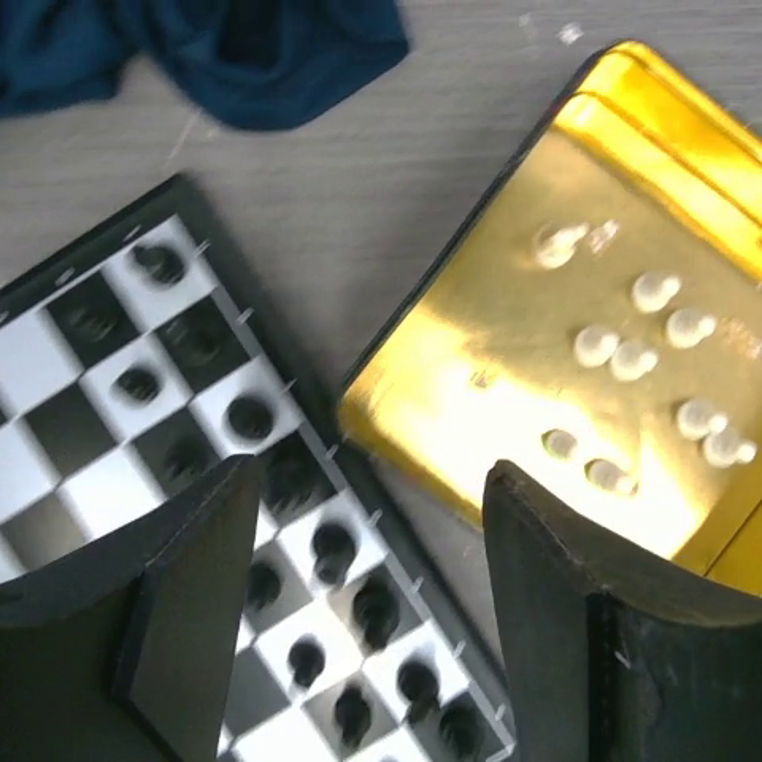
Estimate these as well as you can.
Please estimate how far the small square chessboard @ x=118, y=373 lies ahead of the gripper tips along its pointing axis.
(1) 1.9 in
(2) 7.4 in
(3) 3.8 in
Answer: 3
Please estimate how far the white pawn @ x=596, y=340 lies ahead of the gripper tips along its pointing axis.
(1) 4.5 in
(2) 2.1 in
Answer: 1
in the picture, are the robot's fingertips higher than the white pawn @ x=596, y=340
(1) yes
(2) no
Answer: 2
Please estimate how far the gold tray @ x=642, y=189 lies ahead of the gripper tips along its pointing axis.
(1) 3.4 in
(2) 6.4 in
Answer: 2
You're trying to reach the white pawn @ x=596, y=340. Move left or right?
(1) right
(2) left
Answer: 1
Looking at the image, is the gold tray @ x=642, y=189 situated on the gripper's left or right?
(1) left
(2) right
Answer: 2
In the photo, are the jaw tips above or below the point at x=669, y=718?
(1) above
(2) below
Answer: 1
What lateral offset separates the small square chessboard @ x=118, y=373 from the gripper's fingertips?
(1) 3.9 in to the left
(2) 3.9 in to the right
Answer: 1
